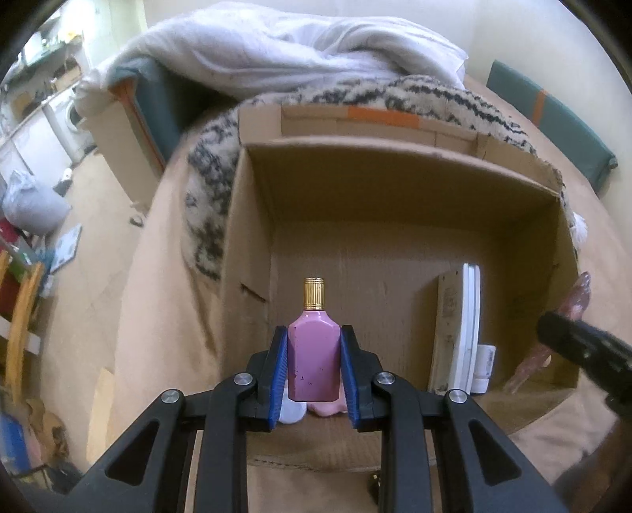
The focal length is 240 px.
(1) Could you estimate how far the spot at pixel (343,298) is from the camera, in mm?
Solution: 214
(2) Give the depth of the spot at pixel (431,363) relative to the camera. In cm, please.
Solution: 19.6
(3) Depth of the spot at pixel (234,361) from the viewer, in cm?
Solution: 11.9
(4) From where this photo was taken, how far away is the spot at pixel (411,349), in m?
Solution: 0.201
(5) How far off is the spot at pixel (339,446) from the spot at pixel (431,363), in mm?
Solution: 125
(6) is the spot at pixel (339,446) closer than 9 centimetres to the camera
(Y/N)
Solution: N.
